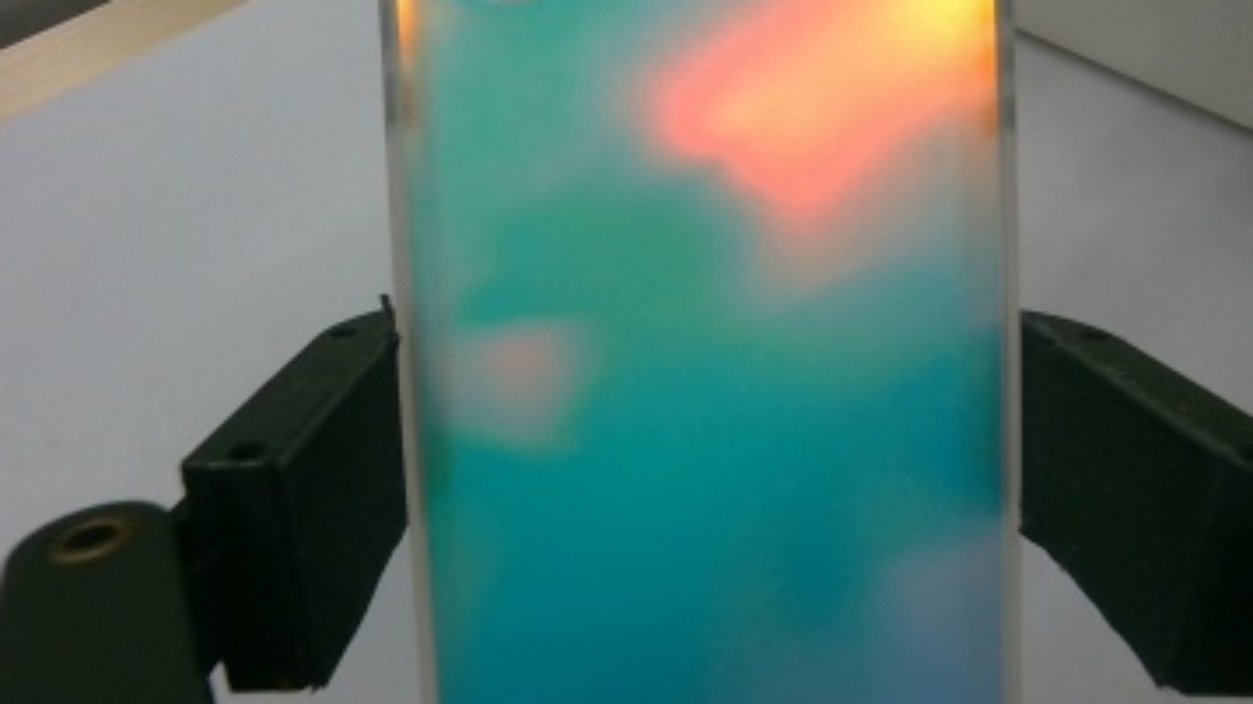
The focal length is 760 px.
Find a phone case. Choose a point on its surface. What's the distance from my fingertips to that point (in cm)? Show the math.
Where the fingertips would meet: at (708, 348), depth ≈ 11.4 cm
Phone case: at (698, 110), depth ≈ 7.6 cm
Forward = object depth − fingertip depth = 7.6 − 11.4 = -3.8 cm
Right of the fingertips ≈ -0.4 cm
Down from the fingertips ≈ -2.6 cm
Distance = √(forward² + right² + down²) = √((-3.8)² + (-0.4)² + (-2.6)²) = 4.6 cm
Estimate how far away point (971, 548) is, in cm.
8.1
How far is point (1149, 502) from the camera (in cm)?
6.9
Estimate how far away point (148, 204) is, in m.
0.27
